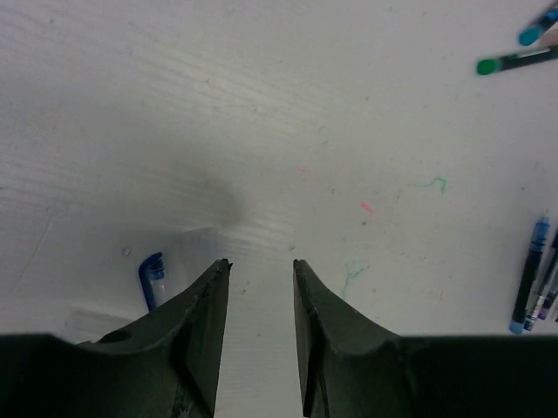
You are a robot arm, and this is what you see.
From where this photo was taken, how far away is pixel (462, 226) in centimetres? Number only.
Answer:
25.2
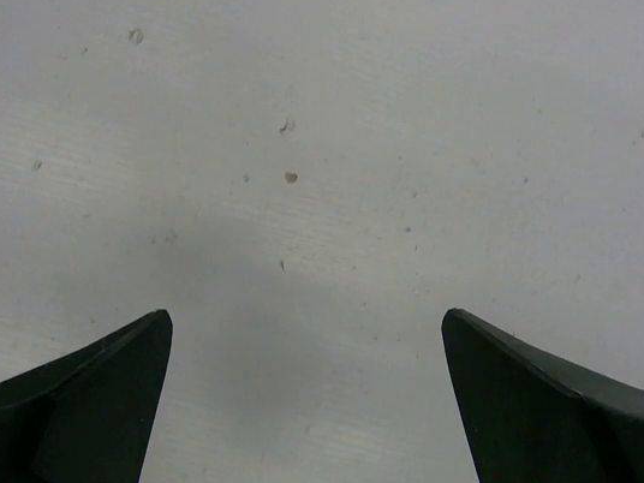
From where this photo was taken, how far away is pixel (135, 362) in centimetres? Number only.
Answer:
11.7
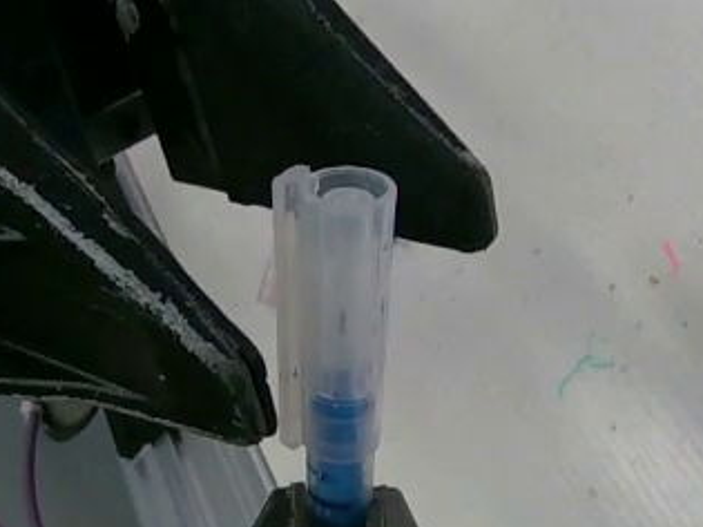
From where this photo was taken, how far away is pixel (255, 244) in centimetres? Number only.
Answer:
46.2
